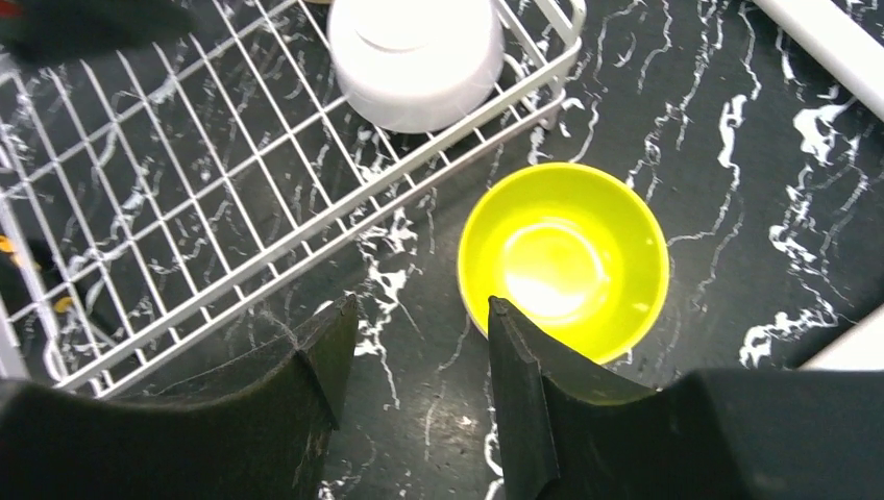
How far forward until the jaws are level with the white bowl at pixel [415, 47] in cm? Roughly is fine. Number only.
15
